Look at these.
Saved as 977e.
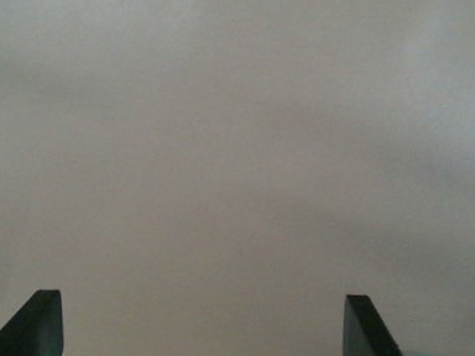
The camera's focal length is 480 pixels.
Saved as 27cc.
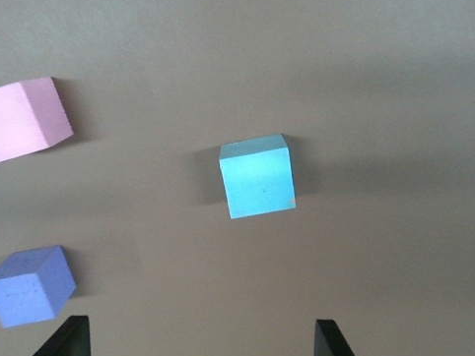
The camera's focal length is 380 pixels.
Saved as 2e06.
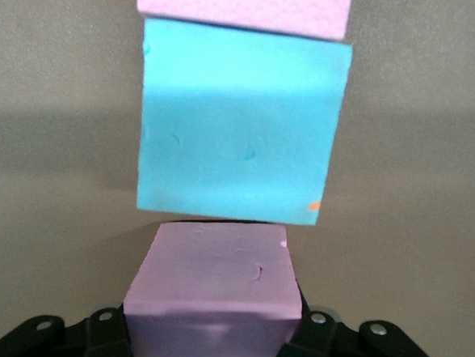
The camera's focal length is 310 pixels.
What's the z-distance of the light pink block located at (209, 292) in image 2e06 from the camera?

roughly 4.3 inches

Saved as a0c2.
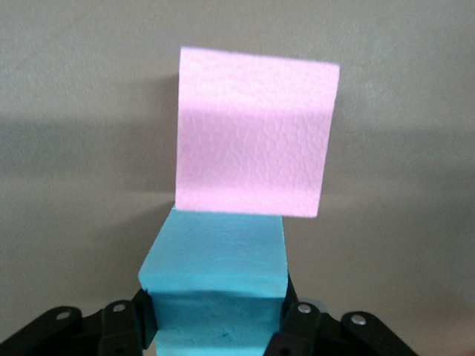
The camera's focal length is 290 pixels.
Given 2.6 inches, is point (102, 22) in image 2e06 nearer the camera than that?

no

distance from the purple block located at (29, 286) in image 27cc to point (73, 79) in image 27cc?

roughly 8.5 inches

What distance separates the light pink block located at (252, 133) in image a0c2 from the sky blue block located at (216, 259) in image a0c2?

roughly 2.1 inches

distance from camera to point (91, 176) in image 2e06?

roughly 6.2 inches

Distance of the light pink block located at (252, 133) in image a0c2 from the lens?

roughly 4.3 inches

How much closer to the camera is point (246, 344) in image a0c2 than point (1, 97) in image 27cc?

7.4 inches

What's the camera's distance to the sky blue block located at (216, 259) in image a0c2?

roughly 4.8 inches

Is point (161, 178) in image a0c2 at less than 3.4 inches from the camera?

no

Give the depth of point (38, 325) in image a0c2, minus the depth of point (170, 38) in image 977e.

-13.4 inches

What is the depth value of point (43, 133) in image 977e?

roughly 18.3 inches

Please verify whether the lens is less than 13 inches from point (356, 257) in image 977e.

no

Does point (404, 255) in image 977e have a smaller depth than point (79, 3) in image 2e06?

no

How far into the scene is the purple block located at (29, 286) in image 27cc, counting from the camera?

roughly 15.0 inches

